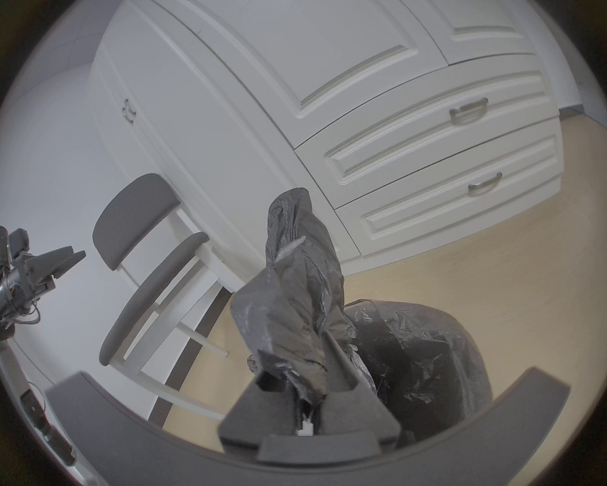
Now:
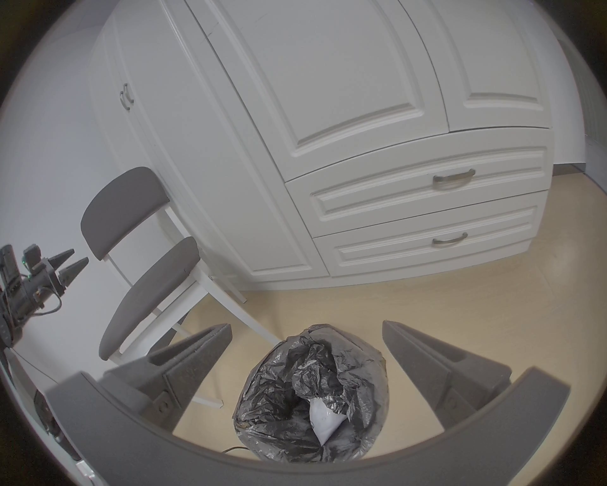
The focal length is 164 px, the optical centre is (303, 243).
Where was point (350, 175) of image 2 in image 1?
[362, 125]
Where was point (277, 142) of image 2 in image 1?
[280, 109]
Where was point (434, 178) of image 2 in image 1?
[451, 112]
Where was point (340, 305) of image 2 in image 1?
[377, 287]
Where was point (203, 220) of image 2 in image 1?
[216, 216]
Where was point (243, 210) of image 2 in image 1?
[255, 193]
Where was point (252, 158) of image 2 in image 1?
[256, 132]
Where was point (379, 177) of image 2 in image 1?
[393, 122]
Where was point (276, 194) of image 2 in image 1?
[287, 165]
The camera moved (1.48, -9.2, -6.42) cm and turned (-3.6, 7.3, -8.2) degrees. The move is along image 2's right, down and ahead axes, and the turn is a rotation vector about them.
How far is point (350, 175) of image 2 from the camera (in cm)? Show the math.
Match in image 1: (362, 125)
Lens distortion: too large to triangulate
Depth ≈ 35.0 cm
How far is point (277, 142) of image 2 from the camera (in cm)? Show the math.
Match in image 1: (280, 109)
Lens distortion: too large to triangulate
Depth ≈ 33.9 cm
